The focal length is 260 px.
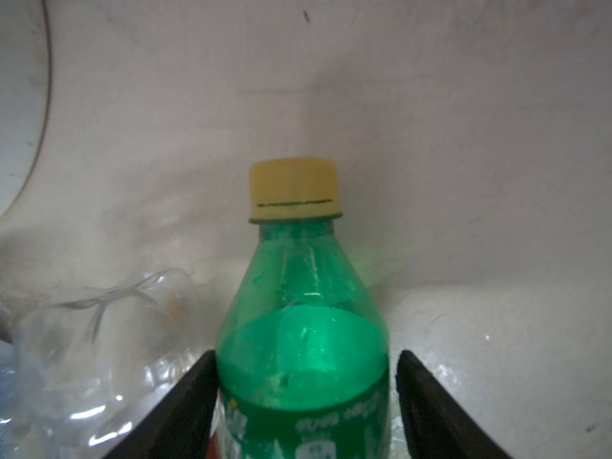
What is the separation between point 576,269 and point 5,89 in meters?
0.26

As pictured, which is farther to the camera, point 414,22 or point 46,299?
point 46,299

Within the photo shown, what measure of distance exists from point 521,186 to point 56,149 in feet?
0.74

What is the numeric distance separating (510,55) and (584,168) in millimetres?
51

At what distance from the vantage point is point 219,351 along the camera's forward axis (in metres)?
0.08

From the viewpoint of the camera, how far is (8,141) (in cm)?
12.6

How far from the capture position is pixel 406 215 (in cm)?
11.5

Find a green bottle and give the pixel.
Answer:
[303,318]

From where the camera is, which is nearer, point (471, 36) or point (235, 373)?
point (235, 373)

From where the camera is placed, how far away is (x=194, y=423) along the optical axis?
0.07 m

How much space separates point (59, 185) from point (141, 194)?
50mm

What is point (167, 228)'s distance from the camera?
0.439 feet

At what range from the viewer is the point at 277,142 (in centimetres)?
11.9

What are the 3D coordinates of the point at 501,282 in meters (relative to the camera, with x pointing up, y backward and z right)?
(-0.022, -0.112, 0.085)

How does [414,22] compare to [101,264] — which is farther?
[101,264]

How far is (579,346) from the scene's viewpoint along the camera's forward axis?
11.1 cm

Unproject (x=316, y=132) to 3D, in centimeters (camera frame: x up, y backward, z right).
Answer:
(4.1, -11.6, 0.5)

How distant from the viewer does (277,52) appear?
0.11 m
